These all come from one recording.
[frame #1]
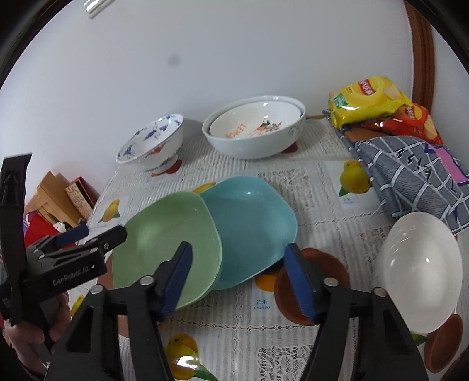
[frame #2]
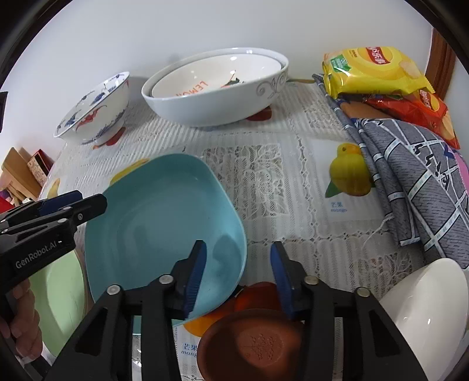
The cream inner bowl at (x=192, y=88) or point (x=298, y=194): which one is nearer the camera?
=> point (x=298, y=194)
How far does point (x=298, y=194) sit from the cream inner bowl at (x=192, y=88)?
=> approximately 24.0 cm
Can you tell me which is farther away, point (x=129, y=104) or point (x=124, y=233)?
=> point (x=129, y=104)
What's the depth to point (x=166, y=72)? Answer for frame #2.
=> approximately 22.1 cm
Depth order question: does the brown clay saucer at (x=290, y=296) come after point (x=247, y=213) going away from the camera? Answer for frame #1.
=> no
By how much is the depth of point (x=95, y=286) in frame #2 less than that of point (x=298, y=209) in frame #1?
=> 12.3 cm
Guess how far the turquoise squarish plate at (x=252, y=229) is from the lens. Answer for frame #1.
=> approximately 22.6 cm
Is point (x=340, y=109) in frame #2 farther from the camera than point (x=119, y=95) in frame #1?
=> no
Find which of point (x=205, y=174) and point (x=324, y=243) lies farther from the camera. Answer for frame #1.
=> point (x=205, y=174)
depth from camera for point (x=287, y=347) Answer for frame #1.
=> approximately 12.9 cm
